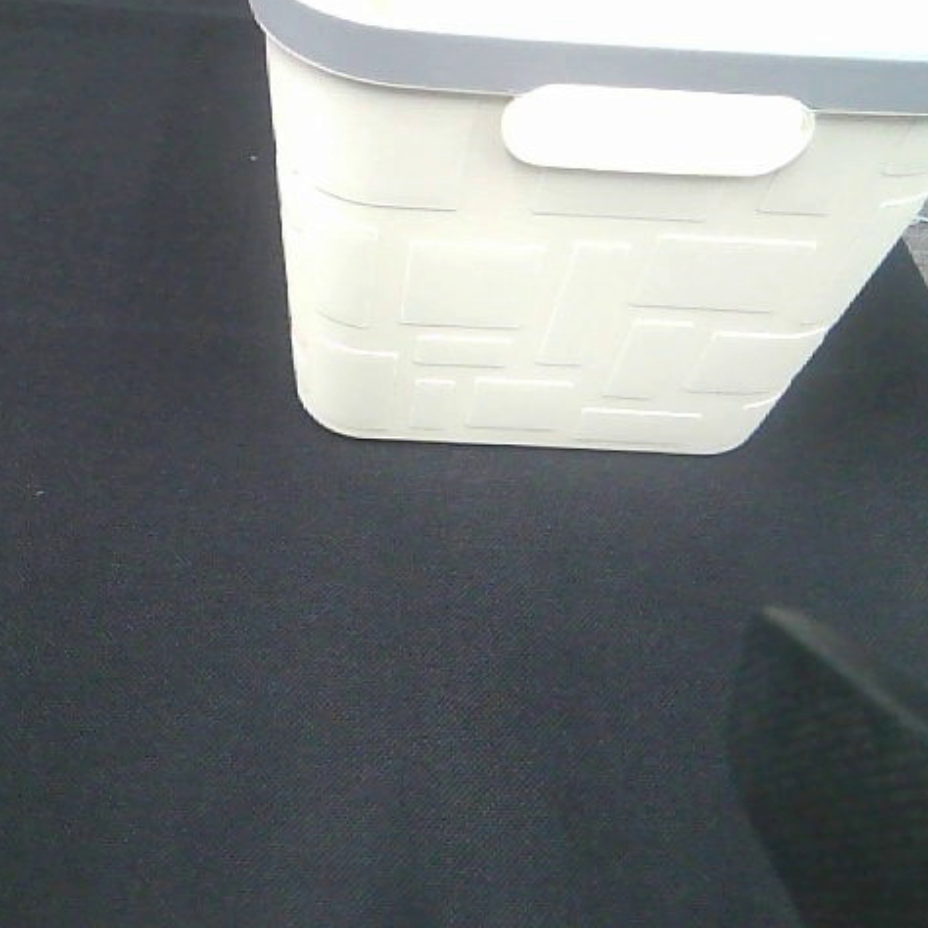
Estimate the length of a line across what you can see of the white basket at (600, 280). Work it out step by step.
Physical size ~ 20.4 cm
Edges: (282, 221), (911, 221)
Apparent size = 911 - 282 = 629 px
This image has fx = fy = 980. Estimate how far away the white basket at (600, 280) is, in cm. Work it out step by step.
Depth = focal length * physical size / apparent size = 980 * 20.4 / 629 = 31.8 cm
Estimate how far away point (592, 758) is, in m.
0.338
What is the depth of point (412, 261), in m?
0.334
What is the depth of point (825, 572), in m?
0.389
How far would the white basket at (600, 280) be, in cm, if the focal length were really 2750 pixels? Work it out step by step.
Depth = focal length * physical size / apparent size = 2750 * 20.4 / 629 = 89.2 cm
